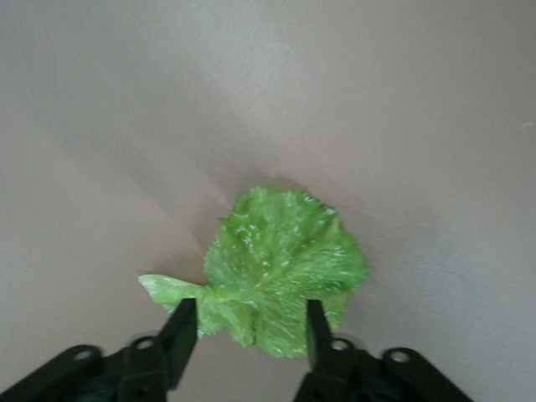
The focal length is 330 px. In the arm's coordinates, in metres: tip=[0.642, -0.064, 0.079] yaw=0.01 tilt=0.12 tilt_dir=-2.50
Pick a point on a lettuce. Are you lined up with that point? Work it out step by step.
Lettuce: at (283, 251)
Going straight down, the gripper lands at: (266, 273)
Offset right in the image ≈ 0.012 m
Offset up in the image ≈ 0.017 m
Image right, in the arm's axes = (cos(yaw), sin(yaw)) = (cos(0.01), sin(0.01)) = (1.000, 0.010)
Image up, in the arm's axes = (-sin(yaw), cos(yaw)) = (-0.010, 1.000)
Move = offset right × image right + offset up × image up = 0.012 × (1.000, 0.010) + 0.017 × (-0.010, 1.000) = (0.012, 0.017) m
Target = tip + move = (0.642, -0.064) + (0.012, 0.017) = (0.654, -0.047) m
Length of the move = √(0.012² + 0.017²) = 0.021 m
Lined up (within 0.02 m)? 0.021 ≥ 0.02, so no
